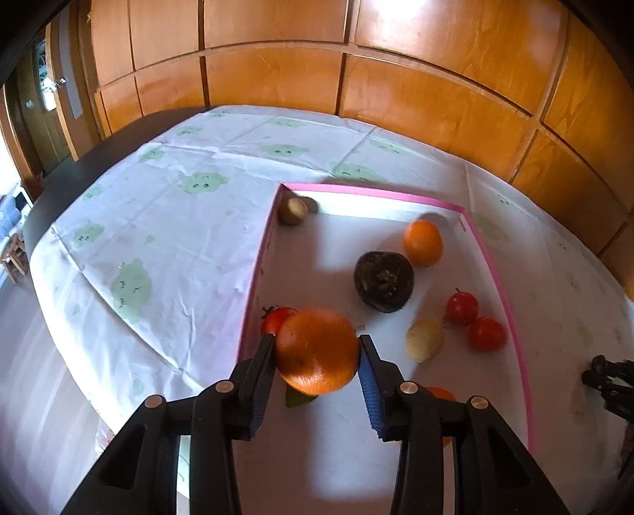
Q: To pick up the dark wrinkled fruit at x=384, y=281, how wide is it across? Measure in cm. Number only.
A: 4.2
Q: Taking depth into account, what's the distance between the pink-rimmed tray at x=464, y=271 and the brown kiwi-like fruit at x=292, y=211? Measure in cm. Number only.
A: 16.5
Q: If I'm looking through this camera, how far away is the dark wrinkled fruit at x=384, y=281? Measure in cm. Number only.
A: 15.4
Q: Work out whether the brown kiwi-like fruit at x=292, y=211 or the green leaf is the more distant one.
A: brown kiwi-like fruit
Q: Which is nearer to us in this shot, the pink-rimmed tray or the pale yellowish fruit at x=423, y=340?
A: pale yellowish fruit
